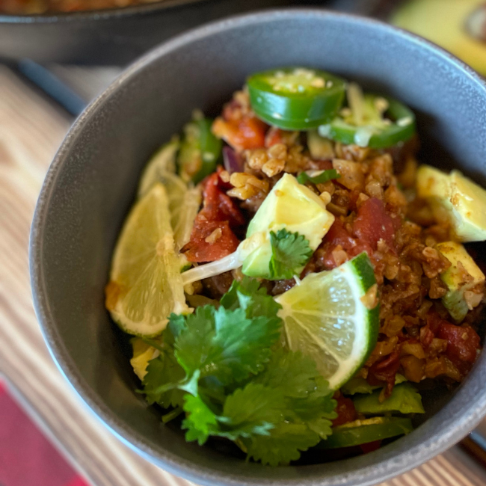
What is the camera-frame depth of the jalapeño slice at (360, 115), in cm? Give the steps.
Edge pixels: (317, 131), (414, 117)
Real span across the line of sight ≈ 2.9 cm
Span in pixels = sqrt((414 - 317)^2 + (131 - 117)^2) = 98 px
Focal length ≈ 680 px
Depth = focal length * real span / span in pixels = 680 * 2.9 / 98 = 20.1 cm
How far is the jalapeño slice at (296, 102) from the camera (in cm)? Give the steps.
Edge pixels: (248, 94), (345, 94)
Real span across the line of sight ≈ 2.9 cm
Span in pixels = 345 - 248 = 97 px
Depth = focal length * real span / span in pixels = 680 * 2.9 / 97 = 20.3 cm
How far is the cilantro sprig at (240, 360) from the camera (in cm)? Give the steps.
Edge pixels: (193, 312), (288, 463)
Real span across the line of sight ≈ 4.3 cm
Span in pixels = sqrt((288 - 193)^2 + (463 - 312)^2) = 178 px
Depth = focal length * real span / span in pixels = 680 * 4.3 / 178 = 16.4 cm
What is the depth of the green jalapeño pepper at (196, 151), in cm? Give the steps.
Edge pixels: (202, 113), (186, 181)
Real span across the line of sight ≈ 2.2 cm
Span in pixels = sqrt((202 - 186)^2 + (181 - 113)^2) = 70 px
Depth = focal length * real span / span in pixels = 680 * 2.2 / 70 = 21.4 cm
